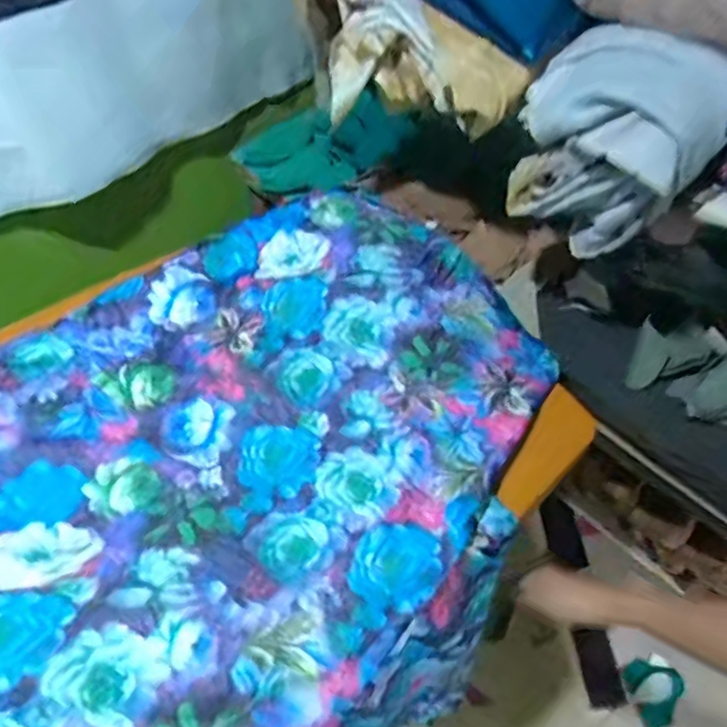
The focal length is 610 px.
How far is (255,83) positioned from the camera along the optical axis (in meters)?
1.032

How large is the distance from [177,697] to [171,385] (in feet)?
0.900

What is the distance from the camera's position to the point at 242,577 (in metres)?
0.484

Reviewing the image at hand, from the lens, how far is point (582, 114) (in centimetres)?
55.3

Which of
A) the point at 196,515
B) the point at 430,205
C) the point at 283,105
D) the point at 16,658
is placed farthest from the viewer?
the point at 283,105

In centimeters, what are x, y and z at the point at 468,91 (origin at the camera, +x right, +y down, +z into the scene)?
(10.8, -27.5, 62.9)

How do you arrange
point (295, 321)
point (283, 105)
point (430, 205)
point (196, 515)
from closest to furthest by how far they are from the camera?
point (196, 515)
point (295, 321)
point (430, 205)
point (283, 105)

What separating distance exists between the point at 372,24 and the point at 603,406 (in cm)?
50.6

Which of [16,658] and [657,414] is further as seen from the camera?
[657,414]

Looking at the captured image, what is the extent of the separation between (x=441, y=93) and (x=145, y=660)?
1.972ft

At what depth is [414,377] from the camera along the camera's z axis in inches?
23.46

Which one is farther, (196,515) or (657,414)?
(657,414)

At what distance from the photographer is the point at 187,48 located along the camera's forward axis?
98.4 cm

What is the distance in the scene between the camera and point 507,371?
23.94 inches

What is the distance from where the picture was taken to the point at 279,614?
0.455 metres

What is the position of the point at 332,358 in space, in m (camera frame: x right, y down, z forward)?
(-0.030, -0.004, 0.615)

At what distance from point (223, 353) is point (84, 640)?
28.2 centimetres

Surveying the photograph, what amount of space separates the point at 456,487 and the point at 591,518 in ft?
2.184

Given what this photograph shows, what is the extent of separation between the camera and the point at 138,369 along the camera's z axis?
598 millimetres

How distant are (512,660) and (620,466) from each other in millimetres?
546

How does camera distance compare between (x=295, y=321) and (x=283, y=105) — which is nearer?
(x=295, y=321)

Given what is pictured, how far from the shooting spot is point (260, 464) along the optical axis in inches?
21.44

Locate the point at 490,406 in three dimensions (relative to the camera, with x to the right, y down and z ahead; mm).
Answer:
(123, 42, 583)
